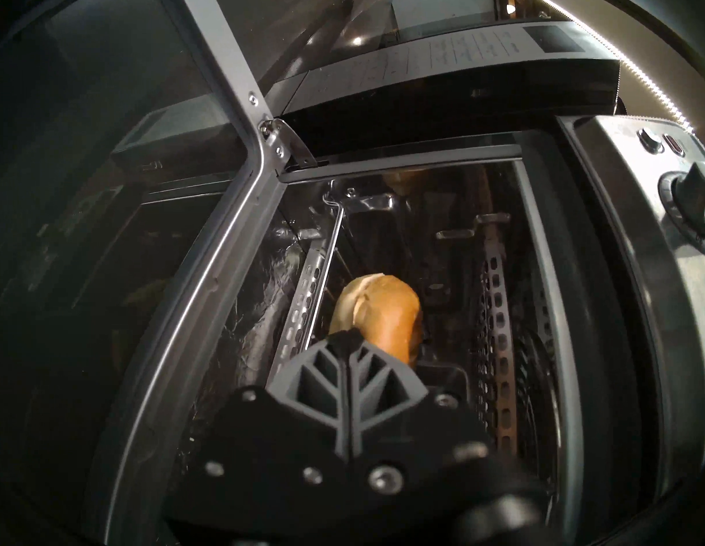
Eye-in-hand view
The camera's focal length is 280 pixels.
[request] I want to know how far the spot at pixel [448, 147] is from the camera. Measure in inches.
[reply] About 6.6 in
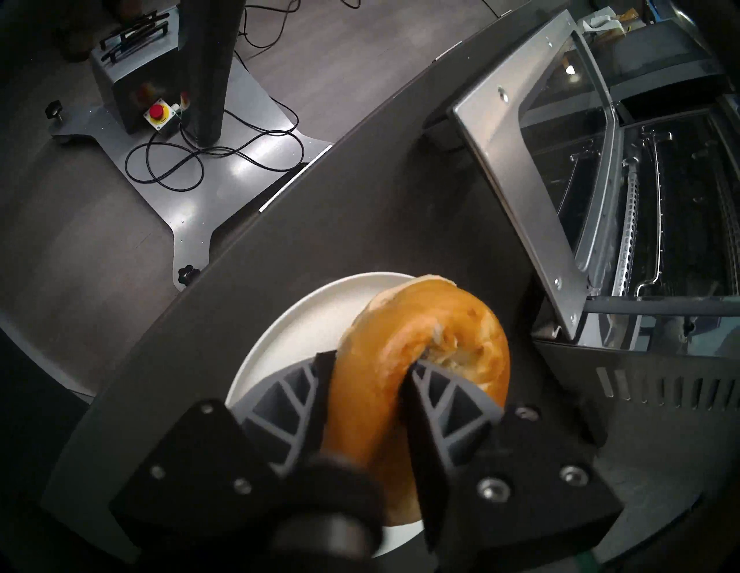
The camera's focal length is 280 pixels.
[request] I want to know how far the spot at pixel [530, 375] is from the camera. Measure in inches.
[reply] About 10.4 in
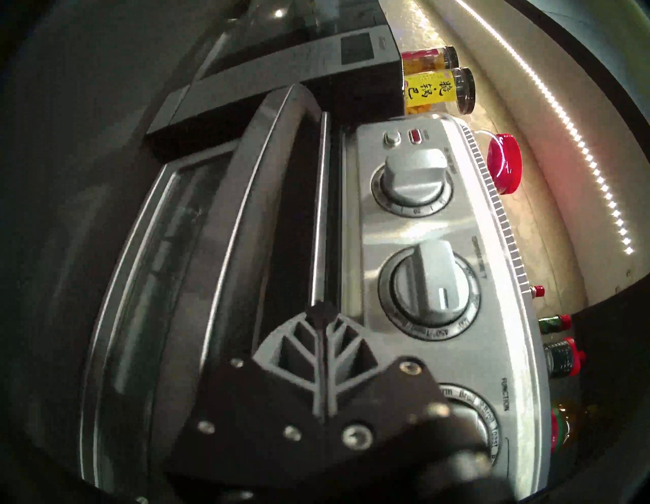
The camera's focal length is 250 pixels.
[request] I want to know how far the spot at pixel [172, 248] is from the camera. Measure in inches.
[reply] About 8.0 in
